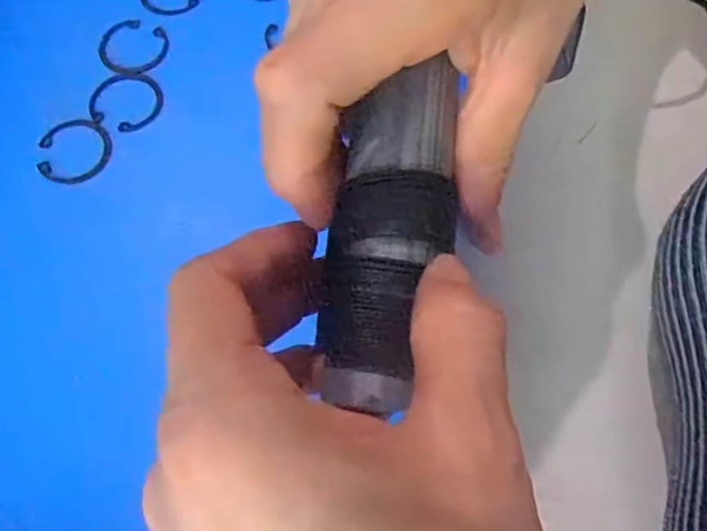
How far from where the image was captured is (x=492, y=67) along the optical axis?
0.170 meters

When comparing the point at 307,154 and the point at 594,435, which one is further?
the point at 594,435

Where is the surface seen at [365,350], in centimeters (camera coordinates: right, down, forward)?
(0.3, 2.2, 15.9)

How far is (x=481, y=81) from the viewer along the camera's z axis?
0.173m

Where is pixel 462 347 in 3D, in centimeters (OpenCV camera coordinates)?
(2.3, 1.7, 13.1)

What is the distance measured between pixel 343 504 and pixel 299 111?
81 millimetres

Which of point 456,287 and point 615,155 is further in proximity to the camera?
point 615,155

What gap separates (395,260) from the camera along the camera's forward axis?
0.533 ft

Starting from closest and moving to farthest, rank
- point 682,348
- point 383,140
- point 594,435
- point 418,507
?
point 418,507
point 383,140
point 682,348
point 594,435

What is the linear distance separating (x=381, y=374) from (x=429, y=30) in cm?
8.2

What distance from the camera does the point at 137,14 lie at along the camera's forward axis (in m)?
0.344

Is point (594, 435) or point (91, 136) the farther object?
point (91, 136)

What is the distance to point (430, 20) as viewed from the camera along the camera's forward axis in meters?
0.139

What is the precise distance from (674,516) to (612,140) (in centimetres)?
19.3

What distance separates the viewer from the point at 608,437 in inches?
10.40

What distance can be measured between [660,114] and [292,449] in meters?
0.303

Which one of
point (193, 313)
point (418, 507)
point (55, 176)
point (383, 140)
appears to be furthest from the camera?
point (55, 176)

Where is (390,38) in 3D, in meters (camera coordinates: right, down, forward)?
(0.008, -0.050, 0.139)

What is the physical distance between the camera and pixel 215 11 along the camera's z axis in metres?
0.346

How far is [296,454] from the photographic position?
0.106 meters

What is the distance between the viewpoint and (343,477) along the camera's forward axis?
0.348 ft

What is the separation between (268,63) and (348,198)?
45 mm
